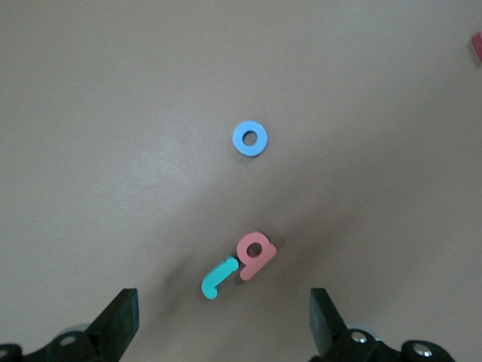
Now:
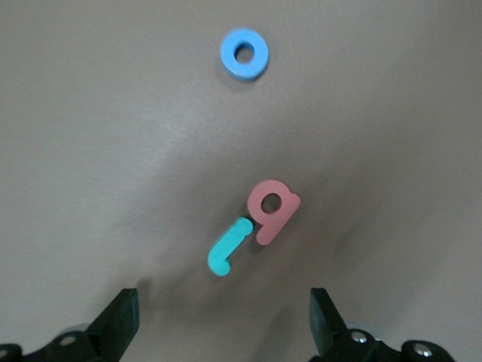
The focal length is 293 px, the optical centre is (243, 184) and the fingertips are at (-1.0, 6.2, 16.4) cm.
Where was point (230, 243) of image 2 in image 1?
[220, 275]
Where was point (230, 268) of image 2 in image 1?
[218, 293]
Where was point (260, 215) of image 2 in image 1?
[245, 257]
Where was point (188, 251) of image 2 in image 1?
[187, 278]
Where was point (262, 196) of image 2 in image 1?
[248, 243]
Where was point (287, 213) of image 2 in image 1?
[265, 258]
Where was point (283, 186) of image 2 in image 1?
[265, 238]
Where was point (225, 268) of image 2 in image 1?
[214, 294]
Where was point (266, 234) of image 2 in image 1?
[247, 272]
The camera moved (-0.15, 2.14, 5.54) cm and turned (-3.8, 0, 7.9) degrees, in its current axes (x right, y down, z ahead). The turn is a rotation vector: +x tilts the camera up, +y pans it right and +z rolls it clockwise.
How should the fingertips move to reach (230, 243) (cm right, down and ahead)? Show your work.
Same point in image 1: (220, 275)
Lens distortion: small, but the point shifts too little to triangulate reliably
Estimated depth ≈ 15.4 cm
Right of the camera = (x - centre x) · depth / focal length = (230 - 243) · 15.4 / 293 = -0.7 cm
Down from the camera = (y - centre y) · depth / focal length = (243 - 184) · 15.4 / 293 = 3.1 cm
From the fingertips = (right, down, depth) - fingertips = (-0.7, 3.1, 15.4) - (-1.0, 6.2, 16.4) = (0.3, -3.1, -1.0) cm
Is that point where the fingertips would close? no
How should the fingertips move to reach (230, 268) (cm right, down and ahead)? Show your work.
Same point in image 1: (218, 293)
Lens distortion: small
With the camera's turn undone = (218, 293) rotated by (3.8, 0, -7.9) degrees = (232, 274)
Disparity in y = 274 - 268 = 6 px, too small to triangulate
Estimated depth ≈ 16.1 cm
Right of the camera = (x - centre x) · depth / focal length = (230 - 243) · 16.1 / 293 = -0.7 cm
Down from the camera = (y - centre y) · depth / focal length = (268 - 184) · 16.1 / 293 = 4.6 cm
From the fingertips = (right, down, depth) - fingertips = (-0.7, 4.6, 16.1) - (-1.0, 6.2, 16.4) = (0.3, -1.6, -0.3) cm
Is that point where the fingertips would close? maybe
